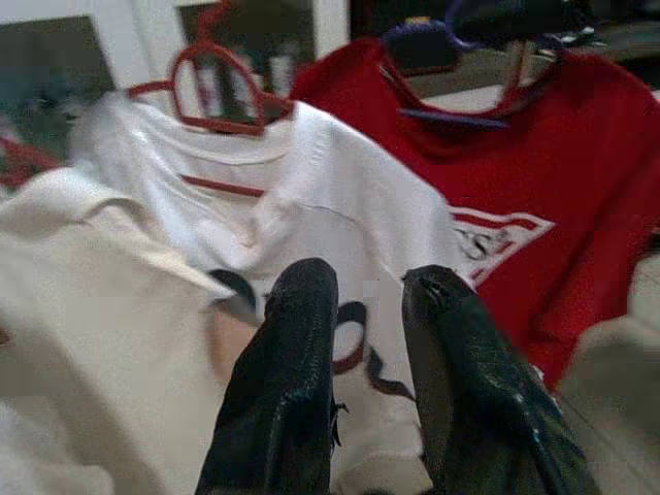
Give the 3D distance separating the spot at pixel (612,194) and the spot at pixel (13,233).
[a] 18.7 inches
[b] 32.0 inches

a

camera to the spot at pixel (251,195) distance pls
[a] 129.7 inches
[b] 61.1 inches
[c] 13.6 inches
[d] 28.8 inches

c

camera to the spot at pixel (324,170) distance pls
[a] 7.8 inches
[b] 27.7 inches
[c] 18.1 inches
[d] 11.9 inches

d

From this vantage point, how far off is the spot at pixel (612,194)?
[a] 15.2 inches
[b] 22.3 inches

a

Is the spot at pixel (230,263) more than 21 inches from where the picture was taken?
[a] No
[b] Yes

a

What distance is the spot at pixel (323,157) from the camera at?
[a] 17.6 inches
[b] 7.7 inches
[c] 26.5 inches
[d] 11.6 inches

d

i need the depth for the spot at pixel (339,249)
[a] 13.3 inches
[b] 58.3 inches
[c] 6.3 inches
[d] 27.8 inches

a

